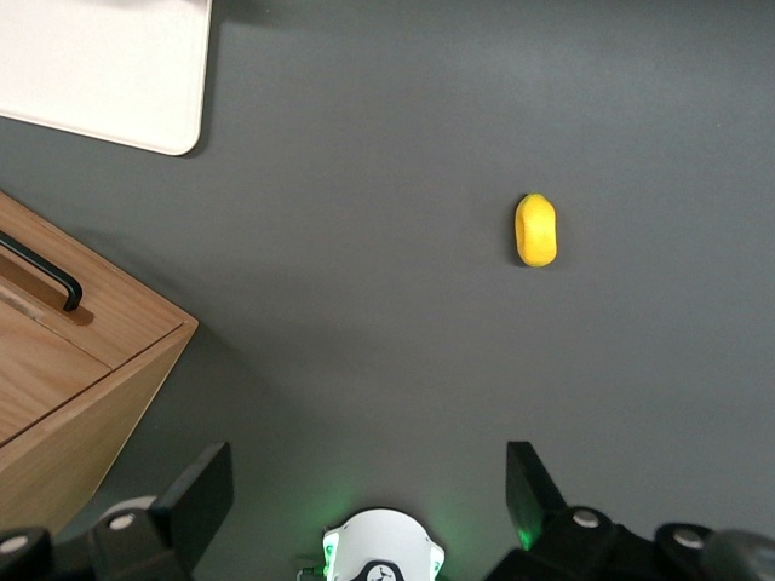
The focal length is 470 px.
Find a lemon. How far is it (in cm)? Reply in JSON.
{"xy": [535, 229], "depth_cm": 52.2}
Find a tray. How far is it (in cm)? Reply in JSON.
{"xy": [109, 68], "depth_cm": 53.5}
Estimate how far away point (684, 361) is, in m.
0.61
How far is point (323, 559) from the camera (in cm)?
73.3
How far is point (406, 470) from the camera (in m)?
0.68
